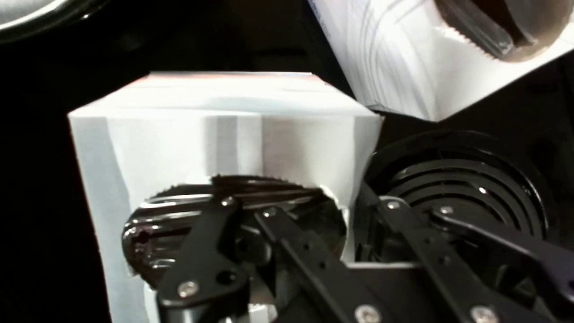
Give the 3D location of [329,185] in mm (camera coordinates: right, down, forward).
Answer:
(17, 10, 143)

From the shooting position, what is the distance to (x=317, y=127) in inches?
5.17

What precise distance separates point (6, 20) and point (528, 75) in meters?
0.38

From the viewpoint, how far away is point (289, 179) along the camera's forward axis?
140 mm

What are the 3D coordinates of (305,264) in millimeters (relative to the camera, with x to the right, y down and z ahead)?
(4, 27, 87)

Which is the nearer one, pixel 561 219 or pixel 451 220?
pixel 451 220

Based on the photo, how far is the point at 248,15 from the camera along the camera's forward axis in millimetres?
269

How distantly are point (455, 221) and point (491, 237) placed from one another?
0.04m

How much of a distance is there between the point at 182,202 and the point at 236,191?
23 mm

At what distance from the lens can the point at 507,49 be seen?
153 millimetres

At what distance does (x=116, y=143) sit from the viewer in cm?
12.8

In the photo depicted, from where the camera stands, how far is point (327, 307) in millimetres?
72

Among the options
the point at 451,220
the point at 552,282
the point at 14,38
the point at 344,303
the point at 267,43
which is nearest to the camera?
the point at 344,303

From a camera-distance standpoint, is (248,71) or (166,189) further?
(248,71)

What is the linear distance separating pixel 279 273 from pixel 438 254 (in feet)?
0.15

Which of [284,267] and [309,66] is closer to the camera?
[284,267]

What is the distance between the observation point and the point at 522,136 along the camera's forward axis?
298 millimetres

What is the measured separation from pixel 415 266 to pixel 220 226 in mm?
64

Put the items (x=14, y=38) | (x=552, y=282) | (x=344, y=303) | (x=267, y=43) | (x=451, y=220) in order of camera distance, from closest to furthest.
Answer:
1. (x=344, y=303)
2. (x=552, y=282)
3. (x=451, y=220)
4. (x=14, y=38)
5. (x=267, y=43)

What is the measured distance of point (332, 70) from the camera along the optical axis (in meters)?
0.28

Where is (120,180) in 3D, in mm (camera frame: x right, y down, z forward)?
(-69, 7, 134)

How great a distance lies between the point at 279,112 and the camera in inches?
5.10
